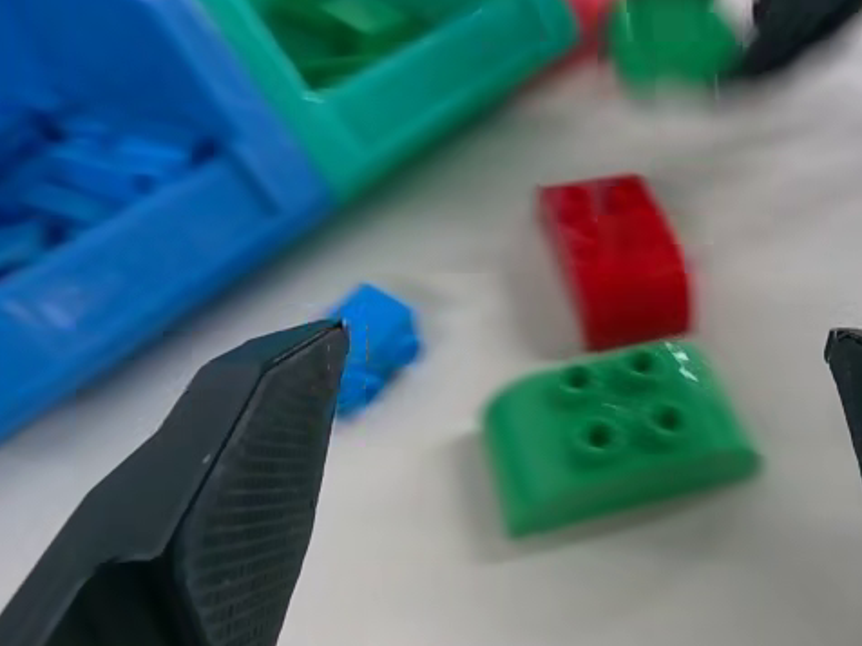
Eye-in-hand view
1. real length of the green block located at (634,427) (cm)? Reply in plain English.
I make the green block located at (634,427) about 5.5cm.
2. How broad is the green block located at (634,427) (cm)? Reply in plain English.
My estimate is 3.5cm.
3. Which is closest to the camera between the small blue block located at (381,321) and the green block located at (634,427)? Reply in plain English.
the green block
